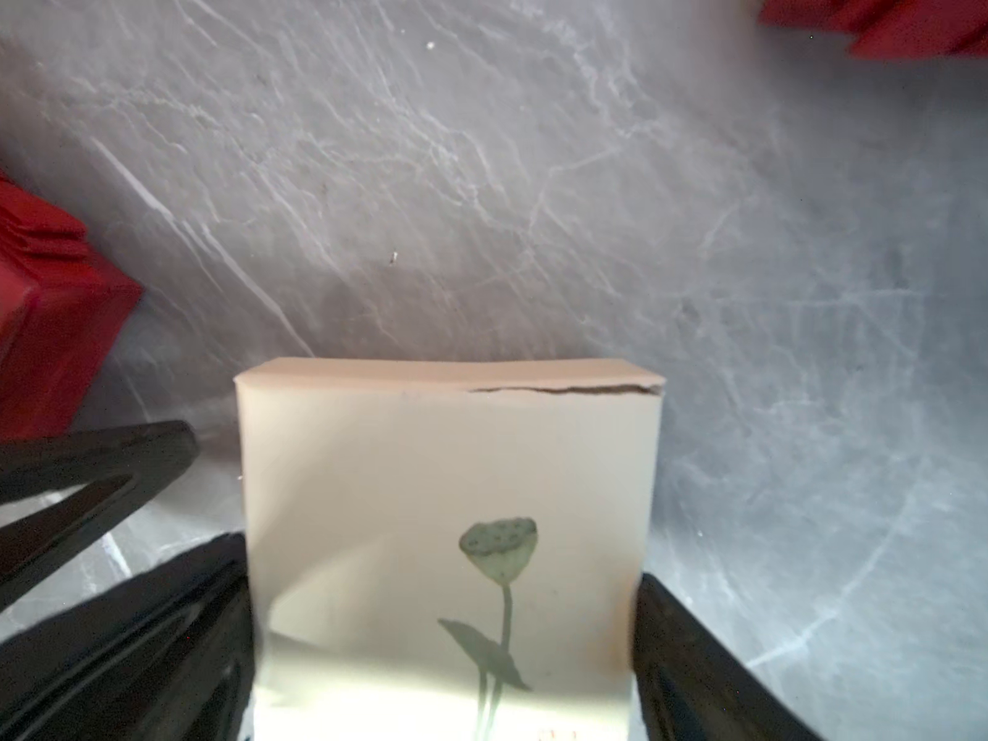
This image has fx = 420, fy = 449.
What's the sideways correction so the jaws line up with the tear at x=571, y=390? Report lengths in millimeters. right by 25 mm
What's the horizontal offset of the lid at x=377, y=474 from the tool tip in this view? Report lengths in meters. left by 0.015 m
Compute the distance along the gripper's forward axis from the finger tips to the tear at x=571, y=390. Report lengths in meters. around 0.011 m
